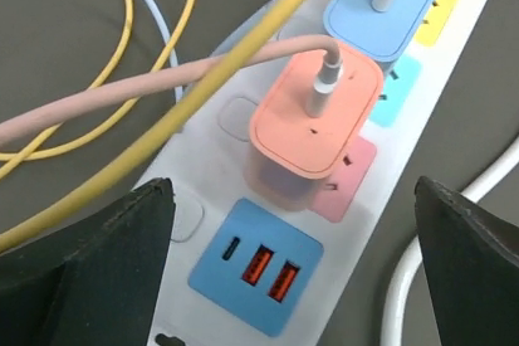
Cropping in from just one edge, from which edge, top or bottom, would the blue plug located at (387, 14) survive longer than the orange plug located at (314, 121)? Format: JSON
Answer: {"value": "bottom"}
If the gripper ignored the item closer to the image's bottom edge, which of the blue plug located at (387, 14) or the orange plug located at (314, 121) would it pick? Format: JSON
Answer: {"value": "the blue plug"}
